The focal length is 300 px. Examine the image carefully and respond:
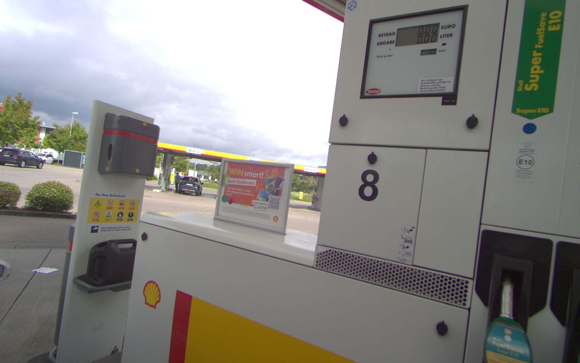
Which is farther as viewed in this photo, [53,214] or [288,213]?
[288,213]

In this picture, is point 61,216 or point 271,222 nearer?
point 61,216

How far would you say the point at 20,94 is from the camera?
3319cm

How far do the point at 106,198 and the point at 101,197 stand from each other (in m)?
0.45

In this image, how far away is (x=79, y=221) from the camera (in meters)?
7.72

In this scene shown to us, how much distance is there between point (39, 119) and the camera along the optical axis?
34372 millimetres

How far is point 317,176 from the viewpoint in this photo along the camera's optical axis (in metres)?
30.7

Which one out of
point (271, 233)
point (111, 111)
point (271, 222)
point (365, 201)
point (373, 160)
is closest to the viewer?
point (111, 111)

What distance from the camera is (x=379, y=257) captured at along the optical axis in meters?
8.91

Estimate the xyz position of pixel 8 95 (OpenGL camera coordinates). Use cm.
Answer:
(-3029, 967, -3195)

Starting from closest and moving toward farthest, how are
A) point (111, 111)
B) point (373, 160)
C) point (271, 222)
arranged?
point (111, 111)
point (271, 222)
point (373, 160)

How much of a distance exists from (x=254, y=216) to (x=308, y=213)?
319 inches

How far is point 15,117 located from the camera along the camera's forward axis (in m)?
32.0

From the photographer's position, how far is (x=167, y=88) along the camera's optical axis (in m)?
2.01

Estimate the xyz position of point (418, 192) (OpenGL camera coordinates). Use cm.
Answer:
(1181, -24, -2759)

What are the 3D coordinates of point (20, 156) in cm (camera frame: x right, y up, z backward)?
(-2525, 297, -2781)

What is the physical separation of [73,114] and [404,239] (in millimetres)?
54001

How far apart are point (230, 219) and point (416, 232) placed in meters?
12.8

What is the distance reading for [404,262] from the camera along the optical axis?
28.5ft

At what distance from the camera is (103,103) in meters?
1.93

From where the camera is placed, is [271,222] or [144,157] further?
[271,222]

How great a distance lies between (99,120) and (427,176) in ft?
85.2

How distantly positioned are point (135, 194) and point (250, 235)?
7127 mm
